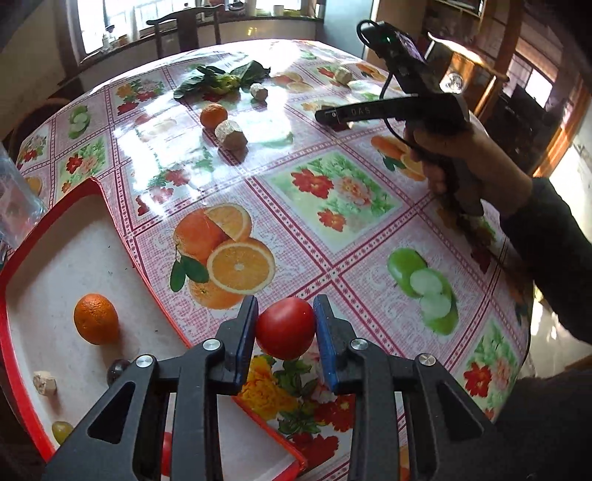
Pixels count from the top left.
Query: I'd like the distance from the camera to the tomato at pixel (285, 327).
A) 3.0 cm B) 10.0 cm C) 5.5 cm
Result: B
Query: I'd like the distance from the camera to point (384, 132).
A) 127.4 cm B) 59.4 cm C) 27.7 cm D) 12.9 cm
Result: C
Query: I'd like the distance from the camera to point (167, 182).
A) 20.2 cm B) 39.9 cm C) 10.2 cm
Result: A
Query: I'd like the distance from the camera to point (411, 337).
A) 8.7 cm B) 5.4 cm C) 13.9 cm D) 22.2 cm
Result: C
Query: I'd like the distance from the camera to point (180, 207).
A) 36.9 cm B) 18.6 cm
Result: B
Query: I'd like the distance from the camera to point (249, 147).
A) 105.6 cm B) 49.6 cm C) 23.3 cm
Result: C
